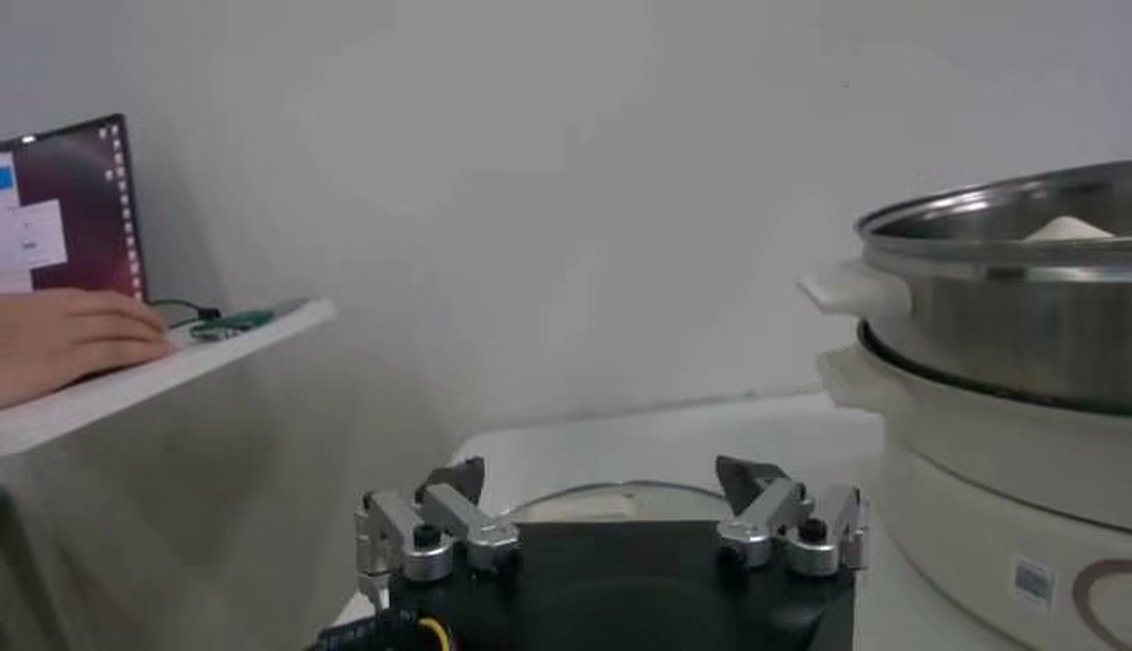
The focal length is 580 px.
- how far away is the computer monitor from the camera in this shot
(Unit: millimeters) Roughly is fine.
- 683mm
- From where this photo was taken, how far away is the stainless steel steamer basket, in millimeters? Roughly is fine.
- 276mm
